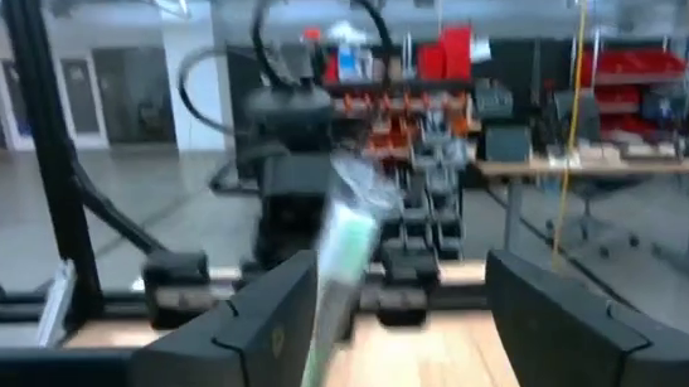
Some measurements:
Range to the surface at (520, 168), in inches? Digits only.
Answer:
82.9
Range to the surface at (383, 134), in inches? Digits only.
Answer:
89.4
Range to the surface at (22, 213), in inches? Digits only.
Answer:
154.0
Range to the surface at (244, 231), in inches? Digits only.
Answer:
135.1
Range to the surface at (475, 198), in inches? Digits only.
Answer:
167.4
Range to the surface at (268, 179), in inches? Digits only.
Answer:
9.7
